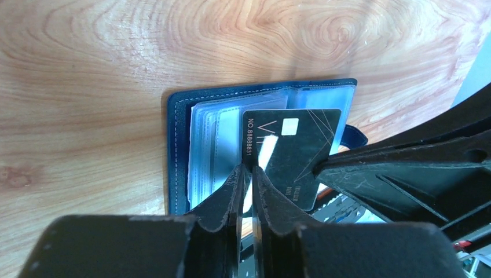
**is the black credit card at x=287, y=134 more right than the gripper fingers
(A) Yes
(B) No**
A

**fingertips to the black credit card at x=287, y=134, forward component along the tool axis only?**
1.3 cm

